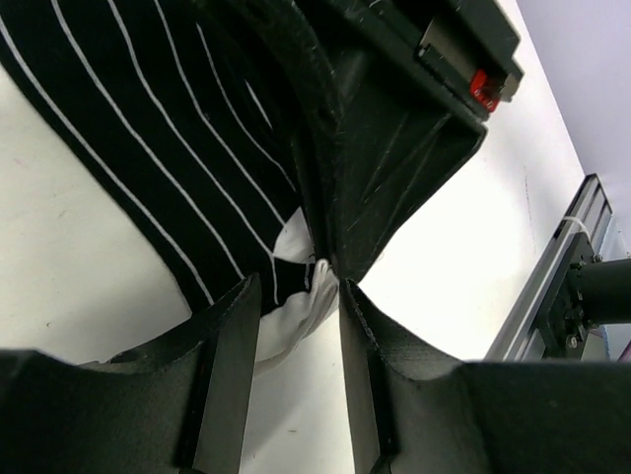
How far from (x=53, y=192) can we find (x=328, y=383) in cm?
14.0

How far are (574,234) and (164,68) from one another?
487 mm

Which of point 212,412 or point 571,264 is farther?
point 571,264

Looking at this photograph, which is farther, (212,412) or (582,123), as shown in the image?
(582,123)

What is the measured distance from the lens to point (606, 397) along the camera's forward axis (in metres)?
0.031

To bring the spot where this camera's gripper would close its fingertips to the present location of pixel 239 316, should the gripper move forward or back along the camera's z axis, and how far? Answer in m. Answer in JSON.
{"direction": "back", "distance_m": 0.040}

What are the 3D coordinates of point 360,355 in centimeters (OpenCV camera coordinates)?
(1.0, 2.5, 8.3)

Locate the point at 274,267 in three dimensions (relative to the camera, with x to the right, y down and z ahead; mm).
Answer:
(-18, 12, 172)

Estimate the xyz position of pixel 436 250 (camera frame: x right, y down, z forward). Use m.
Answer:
(0.086, 0.008, 0.270)

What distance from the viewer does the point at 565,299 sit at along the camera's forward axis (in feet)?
1.241

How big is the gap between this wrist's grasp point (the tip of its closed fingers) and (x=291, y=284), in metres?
0.025

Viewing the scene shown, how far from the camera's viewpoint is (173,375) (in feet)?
0.199

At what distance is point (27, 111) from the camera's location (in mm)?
130

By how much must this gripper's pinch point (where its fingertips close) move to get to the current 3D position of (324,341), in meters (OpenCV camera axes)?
(0.011, 0.032, 0.041)

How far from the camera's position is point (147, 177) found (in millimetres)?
147

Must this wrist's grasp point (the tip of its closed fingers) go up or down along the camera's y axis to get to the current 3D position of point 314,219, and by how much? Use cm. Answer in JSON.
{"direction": "up", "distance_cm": 2.6}

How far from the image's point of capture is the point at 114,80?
14.4cm

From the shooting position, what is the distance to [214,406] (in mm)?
84

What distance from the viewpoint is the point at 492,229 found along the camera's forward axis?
334 millimetres

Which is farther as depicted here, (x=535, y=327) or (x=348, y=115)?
(x=535, y=327)

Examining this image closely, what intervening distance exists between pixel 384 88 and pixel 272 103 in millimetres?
38

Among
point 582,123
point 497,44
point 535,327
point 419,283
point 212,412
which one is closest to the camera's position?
point 212,412

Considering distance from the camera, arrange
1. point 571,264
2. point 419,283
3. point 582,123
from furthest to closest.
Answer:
point 582,123 → point 571,264 → point 419,283

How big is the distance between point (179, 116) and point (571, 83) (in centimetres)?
60.8

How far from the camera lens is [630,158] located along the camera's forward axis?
0.556 meters

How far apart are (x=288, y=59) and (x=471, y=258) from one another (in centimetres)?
24.6

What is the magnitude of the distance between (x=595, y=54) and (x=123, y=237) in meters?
0.646
